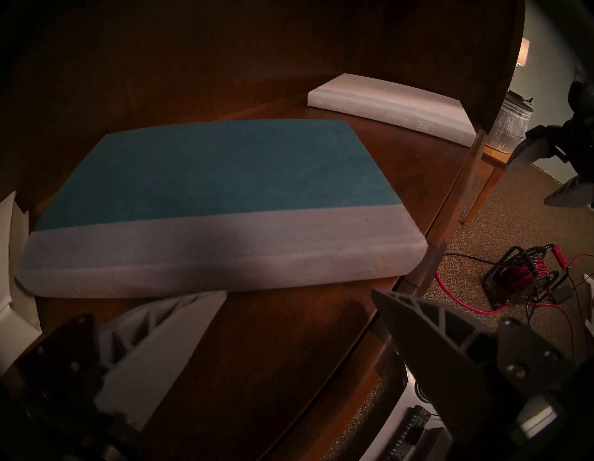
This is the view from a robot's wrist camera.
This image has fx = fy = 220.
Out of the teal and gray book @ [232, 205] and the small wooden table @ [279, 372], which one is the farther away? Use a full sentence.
Comparing the teal and gray book @ [232, 205] with the small wooden table @ [279, 372], the object at greater depth is the teal and gray book.
